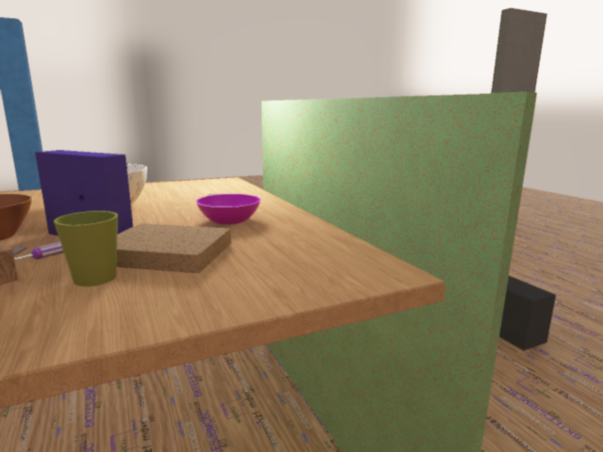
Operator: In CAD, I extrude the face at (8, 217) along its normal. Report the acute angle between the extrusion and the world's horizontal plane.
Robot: 26 degrees
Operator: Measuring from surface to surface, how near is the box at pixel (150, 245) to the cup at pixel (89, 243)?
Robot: 0.5 inches
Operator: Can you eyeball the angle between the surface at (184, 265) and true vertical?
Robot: 0 degrees
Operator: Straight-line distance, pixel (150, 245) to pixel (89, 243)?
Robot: 4.0 inches
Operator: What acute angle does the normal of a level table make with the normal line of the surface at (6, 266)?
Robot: 90 degrees
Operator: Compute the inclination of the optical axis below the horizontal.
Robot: 16 degrees
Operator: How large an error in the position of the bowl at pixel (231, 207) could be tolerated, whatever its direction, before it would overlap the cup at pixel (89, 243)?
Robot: 8.9 inches
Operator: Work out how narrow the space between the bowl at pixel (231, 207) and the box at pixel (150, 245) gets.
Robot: 3.1 inches
